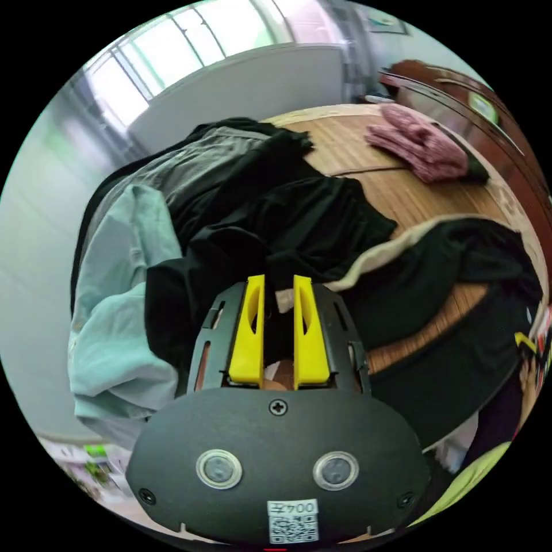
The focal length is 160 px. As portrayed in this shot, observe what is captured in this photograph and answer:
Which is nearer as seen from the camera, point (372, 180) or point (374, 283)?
point (374, 283)

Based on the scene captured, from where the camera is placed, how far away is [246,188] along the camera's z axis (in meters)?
0.236

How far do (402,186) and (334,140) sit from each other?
0.364 meters

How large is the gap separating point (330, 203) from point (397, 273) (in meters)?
0.179

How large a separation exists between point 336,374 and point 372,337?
223mm

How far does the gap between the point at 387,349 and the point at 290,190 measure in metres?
0.325

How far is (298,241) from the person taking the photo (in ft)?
0.809

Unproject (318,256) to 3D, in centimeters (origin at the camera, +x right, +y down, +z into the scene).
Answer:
(6.3, -4.0, 25.3)

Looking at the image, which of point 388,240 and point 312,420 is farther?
point 388,240

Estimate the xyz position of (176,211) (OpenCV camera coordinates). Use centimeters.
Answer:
(-21.3, -14.6, 28.2)

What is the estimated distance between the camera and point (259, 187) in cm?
24.5

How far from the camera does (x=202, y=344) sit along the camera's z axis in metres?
0.072

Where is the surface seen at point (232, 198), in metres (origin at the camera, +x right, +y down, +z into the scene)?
(-0.073, -0.128, 0.228)

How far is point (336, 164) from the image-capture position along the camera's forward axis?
1.375 ft

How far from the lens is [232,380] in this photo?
0.061 metres

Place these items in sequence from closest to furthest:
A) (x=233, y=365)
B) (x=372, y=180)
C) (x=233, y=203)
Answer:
(x=233, y=365), (x=233, y=203), (x=372, y=180)

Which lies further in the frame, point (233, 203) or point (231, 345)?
point (233, 203)

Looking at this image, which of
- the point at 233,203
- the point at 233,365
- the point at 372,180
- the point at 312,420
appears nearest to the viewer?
the point at 312,420

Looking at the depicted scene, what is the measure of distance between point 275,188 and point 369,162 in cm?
40.4

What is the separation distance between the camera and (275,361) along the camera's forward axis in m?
0.248

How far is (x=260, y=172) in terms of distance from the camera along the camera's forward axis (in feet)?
0.785

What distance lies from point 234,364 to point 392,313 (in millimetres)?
280

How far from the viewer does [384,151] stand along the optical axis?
0.396 meters
